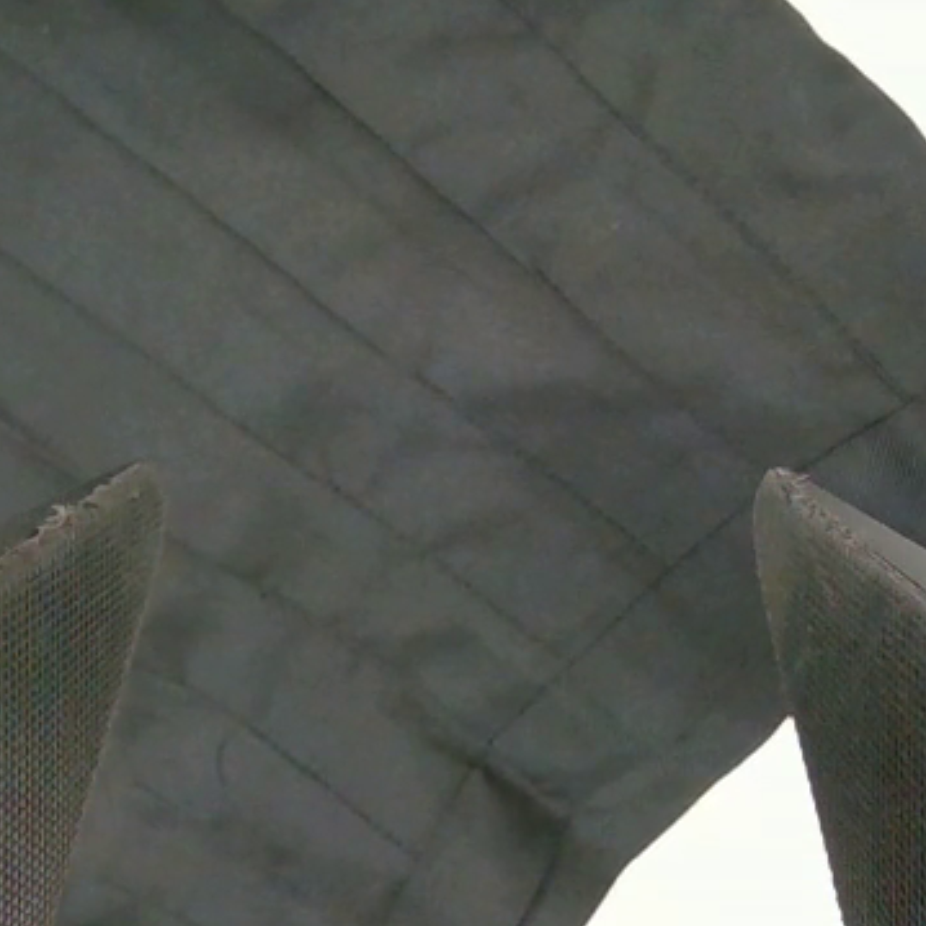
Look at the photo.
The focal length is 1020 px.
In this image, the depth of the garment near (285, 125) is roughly 273 millimetres.
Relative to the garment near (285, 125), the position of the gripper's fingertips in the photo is lower.
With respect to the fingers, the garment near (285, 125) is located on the left.
